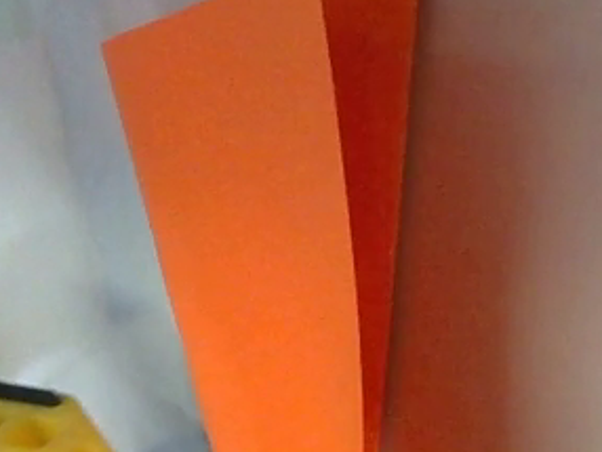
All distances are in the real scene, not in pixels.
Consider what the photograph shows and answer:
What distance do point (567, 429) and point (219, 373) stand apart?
0.079 meters

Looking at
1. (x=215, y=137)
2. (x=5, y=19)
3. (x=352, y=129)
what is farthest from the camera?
(x=5, y=19)

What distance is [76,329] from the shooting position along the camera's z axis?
0.964 ft

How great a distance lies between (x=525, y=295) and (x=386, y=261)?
2.1 cm

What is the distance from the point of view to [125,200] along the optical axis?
0.686 ft

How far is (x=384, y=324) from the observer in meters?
0.112

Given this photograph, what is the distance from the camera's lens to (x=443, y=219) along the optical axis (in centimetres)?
10.1

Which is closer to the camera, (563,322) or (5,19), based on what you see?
(563,322)

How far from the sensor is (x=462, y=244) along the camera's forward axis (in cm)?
9.9

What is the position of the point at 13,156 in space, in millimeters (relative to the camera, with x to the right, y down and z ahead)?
(-107, -26, 315)

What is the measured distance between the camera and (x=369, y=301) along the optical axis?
112 millimetres

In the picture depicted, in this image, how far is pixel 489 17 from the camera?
0.284 ft

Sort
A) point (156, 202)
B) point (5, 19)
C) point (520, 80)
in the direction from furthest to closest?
point (5, 19), point (156, 202), point (520, 80)

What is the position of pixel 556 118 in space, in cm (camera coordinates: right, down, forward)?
(2.6, -1.1, 8.2)

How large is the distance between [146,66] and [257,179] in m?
0.033

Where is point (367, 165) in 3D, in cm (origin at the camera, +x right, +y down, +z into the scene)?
(0.8, -0.8, 10.4)

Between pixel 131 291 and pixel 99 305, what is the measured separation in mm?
38

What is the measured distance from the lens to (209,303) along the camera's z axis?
15.0 cm

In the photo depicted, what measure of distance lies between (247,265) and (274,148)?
2.5 centimetres

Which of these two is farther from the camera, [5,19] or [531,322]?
[5,19]

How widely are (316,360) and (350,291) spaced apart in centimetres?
1.7

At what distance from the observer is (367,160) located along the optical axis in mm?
104

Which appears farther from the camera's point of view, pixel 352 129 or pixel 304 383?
pixel 304 383
